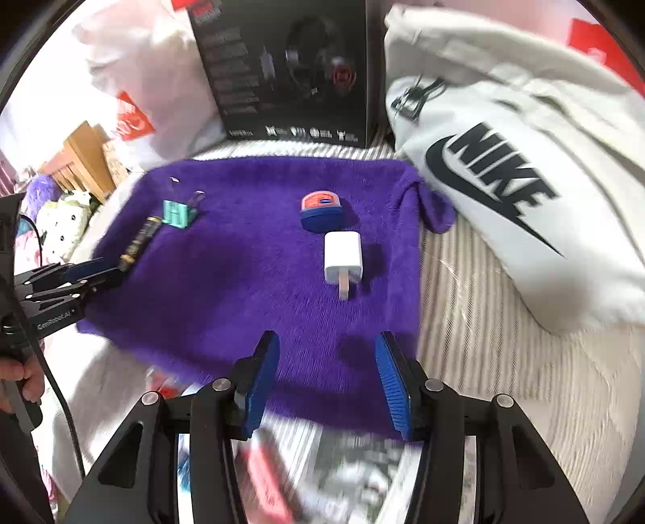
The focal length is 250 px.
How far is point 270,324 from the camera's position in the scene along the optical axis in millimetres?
175

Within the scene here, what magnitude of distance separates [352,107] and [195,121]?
224 mm

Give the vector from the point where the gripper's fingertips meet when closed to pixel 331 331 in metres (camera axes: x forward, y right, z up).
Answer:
(0.040, 0.001, -0.003)

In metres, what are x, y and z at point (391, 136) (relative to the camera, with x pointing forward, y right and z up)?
(0.287, 0.085, 0.185)

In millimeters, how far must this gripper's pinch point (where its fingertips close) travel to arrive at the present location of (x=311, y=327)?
44

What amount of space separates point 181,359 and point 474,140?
0.28 meters

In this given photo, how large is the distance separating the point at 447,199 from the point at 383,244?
0.08m

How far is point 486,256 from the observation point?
194 mm

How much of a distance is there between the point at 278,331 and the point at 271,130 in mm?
267

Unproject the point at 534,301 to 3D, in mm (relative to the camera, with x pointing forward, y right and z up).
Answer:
(152, 172, -23)

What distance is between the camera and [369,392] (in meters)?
0.15

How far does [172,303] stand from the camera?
0.19 m

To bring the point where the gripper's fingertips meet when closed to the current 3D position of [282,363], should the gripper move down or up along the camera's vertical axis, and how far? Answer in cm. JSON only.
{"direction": "down", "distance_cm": 2.4}

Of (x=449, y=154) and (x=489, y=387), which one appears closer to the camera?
(x=489, y=387)

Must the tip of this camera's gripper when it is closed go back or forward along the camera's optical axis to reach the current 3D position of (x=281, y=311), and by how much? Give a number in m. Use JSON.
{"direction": "forward", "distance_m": 0.050}

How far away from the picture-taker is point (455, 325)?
0.550 ft

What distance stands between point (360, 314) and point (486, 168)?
0.15 meters

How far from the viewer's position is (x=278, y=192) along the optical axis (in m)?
0.24

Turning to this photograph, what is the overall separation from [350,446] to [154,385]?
13.7 cm

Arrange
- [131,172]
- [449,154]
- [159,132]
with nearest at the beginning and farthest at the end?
[449,154] → [159,132] → [131,172]

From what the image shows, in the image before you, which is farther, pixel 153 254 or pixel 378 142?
pixel 378 142

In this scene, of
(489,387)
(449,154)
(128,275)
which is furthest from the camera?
(128,275)

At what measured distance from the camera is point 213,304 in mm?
186

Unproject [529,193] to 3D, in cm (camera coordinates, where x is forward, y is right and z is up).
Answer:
(12.1, 13.8, 5.6)

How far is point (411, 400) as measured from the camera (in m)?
0.07

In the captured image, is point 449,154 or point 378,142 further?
point 378,142

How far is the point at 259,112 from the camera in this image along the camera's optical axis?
265 mm
